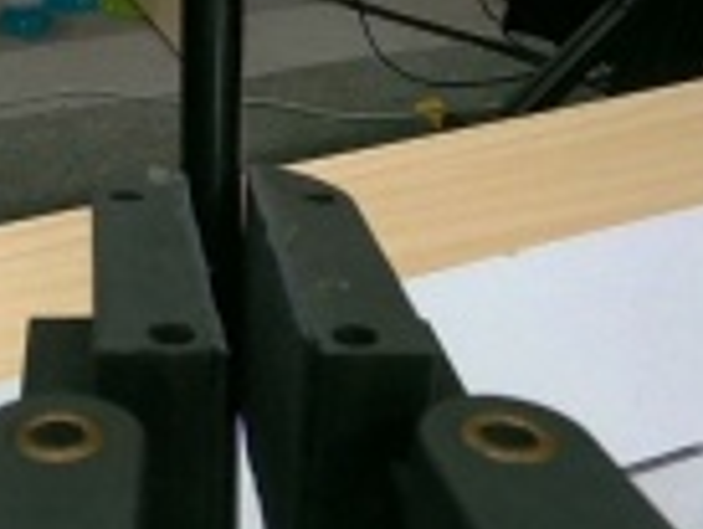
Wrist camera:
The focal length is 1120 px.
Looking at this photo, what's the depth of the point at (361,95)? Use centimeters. It's about 174.5 centimeters away.
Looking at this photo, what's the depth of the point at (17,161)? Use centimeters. It's about 154.3 centimeters away.
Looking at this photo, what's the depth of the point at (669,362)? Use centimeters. It's about 35.9 centimeters away.
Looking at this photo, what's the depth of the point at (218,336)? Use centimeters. It's about 8.0 centimeters away.
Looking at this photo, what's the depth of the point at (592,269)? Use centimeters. It's about 39.0 centimeters away.
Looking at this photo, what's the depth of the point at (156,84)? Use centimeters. It's about 176.0 centimeters away.
